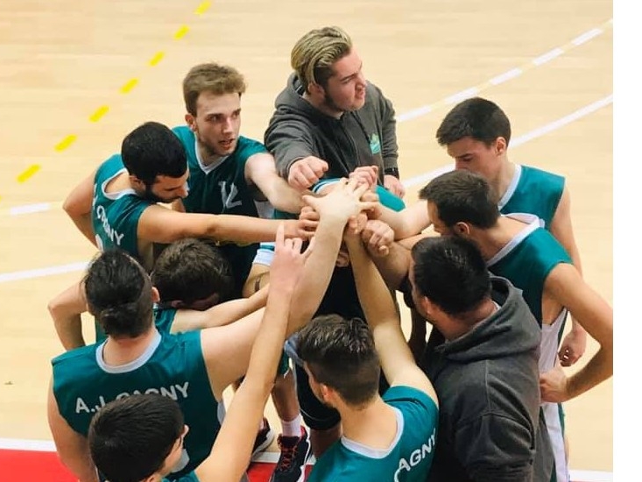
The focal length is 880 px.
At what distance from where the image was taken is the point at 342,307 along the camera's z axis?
3.45 m

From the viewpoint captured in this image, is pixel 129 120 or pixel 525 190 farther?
pixel 129 120

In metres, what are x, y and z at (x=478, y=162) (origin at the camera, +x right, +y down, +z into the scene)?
(0.61, -0.31, 3.44)

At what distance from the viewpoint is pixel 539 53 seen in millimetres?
8645

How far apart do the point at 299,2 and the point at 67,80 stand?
9.48 ft

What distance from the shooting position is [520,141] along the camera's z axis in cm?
726

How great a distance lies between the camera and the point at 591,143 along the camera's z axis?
285 inches

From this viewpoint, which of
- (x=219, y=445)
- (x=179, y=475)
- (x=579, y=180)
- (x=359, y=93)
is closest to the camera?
(x=219, y=445)

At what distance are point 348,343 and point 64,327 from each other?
2048 millimetres

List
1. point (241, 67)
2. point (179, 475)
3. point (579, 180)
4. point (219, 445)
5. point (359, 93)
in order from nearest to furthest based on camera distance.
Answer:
point (219, 445), point (179, 475), point (359, 93), point (579, 180), point (241, 67)

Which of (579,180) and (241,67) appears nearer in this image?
(579,180)

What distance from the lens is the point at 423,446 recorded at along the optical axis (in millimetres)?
2532

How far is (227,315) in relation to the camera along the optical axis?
122 inches

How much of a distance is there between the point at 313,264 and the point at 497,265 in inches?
25.9

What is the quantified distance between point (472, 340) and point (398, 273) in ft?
1.69

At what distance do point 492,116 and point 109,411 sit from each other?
1.87m

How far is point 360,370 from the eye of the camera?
2.49m

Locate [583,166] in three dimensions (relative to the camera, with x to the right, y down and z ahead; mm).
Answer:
(2062, -588, 6959)

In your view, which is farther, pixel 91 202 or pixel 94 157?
pixel 94 157

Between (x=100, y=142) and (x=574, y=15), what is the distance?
17.0 feet

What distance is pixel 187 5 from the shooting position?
9893 millimetres

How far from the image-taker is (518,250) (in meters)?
3.00

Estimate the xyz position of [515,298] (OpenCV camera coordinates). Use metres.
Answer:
(0.59, 0.17, 2.68)
